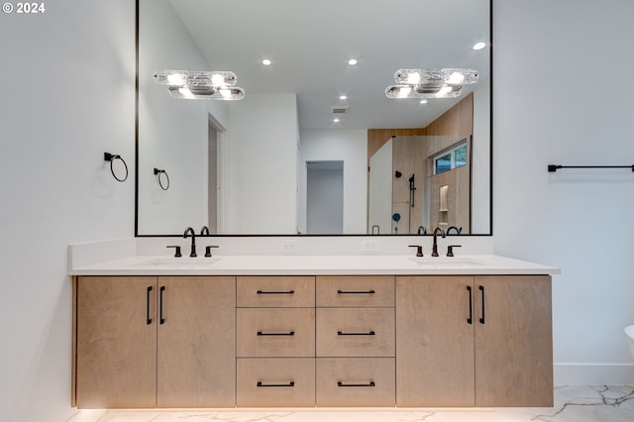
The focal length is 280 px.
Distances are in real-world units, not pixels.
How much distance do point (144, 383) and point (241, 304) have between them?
0.61 m

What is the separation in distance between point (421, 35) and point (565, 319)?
7.03 feet

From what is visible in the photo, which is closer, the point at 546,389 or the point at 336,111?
the point at 546,389

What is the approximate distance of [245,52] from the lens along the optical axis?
1888 mm

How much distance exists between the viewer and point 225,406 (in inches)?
54.5

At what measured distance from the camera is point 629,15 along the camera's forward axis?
1854mm

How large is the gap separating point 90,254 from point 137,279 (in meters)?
0.31

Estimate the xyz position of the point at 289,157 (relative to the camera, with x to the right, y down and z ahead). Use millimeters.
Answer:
(-186, -369, 1912)

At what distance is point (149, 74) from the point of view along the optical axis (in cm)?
188

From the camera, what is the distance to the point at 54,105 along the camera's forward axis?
4.17 ft

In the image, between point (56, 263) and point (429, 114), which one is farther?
point (429, 114)

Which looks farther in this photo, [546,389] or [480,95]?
[480,95]

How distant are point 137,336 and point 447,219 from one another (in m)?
1.92

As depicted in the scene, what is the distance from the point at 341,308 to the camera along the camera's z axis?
1.41m

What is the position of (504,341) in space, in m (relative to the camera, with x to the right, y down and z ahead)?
(0.94, 0.65, 1.40)

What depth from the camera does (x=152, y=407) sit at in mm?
1377

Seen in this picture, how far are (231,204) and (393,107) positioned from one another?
4.21 feet

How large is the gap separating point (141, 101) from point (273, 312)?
162cm

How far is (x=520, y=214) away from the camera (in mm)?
1900

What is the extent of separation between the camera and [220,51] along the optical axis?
6.18 ft

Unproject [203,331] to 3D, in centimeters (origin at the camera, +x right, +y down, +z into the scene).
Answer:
(-56, 60, 139)
